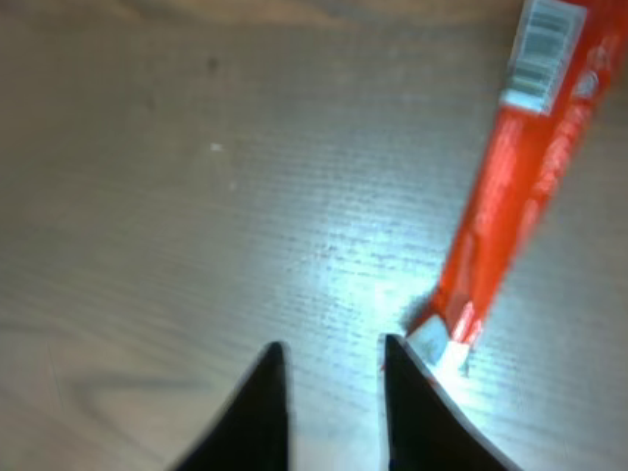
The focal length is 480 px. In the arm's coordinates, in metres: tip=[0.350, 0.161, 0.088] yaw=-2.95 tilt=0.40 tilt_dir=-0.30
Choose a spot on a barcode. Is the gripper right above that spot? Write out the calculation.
Barcode: at (552, 19)
Where the gripper would land: (414, 234)
Offset right in the image: about 0.040 m
Offset up in the image: about 0.077 m
Image right, in the arm's axes = (cos(yaw), sin(yaw)) = (cos(-2.95), sin(-2.95)) = (-0.982, -0.190)
Image up, in the arm's axes = (-sin(yaw), cos(yaw)) = (0.190, -0.982)
Move = offset right * image right + offset up * image up = 0.040 * (-0.982, -0.190) + 0.077 * (0.190, -0.982) = (-0.025, -0.083) m
Target = tip + move = (0.350, 0.161) + (-0.025, -0.083) = (0.325, 0.078) m
Distance to move = sqrt((-0.025)^2 + (-0.083)^2) = 0.087 m
Lined up (within 0.02 m)? 0.087 >= 0.02, so no
